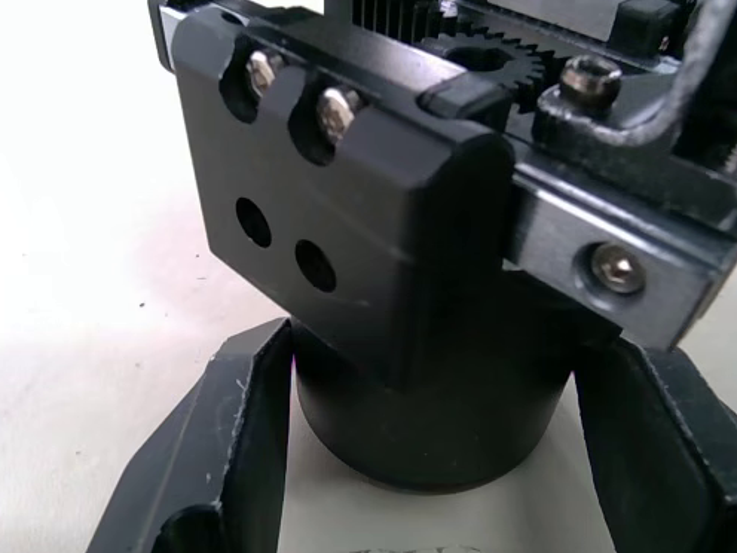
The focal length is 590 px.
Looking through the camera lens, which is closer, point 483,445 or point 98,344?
point 483,445

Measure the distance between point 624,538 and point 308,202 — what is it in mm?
58

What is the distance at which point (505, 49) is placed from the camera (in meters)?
0.07

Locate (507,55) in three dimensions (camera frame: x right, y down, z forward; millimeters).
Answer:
(16, -26, 69)

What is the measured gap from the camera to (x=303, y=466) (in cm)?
9.9

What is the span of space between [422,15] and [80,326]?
0.09 meters

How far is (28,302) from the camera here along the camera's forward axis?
128mm

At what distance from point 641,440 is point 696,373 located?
10 millimetres

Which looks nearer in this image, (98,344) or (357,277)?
(357,277)

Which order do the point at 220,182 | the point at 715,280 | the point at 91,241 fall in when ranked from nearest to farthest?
the point at 715,280 → the point at 220,182 → the point at 91,241

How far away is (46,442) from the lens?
0.337ft

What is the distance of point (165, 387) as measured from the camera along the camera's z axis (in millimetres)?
111

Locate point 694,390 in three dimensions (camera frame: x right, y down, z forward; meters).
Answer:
(0.038, 0.013, 0.067)

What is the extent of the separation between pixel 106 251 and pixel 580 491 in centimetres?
11.4

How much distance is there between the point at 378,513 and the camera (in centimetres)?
9.6

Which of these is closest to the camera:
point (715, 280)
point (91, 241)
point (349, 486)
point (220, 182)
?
point (715, 280)

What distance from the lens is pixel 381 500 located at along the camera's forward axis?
3.80 inches

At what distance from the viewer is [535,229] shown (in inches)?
2.29

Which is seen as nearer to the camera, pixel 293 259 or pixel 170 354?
pixel 293 259

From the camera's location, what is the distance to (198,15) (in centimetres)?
6.9

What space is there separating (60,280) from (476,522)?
4.04 inches

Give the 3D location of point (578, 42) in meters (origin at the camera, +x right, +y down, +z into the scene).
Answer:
(0.027, -0.030, 0.074)
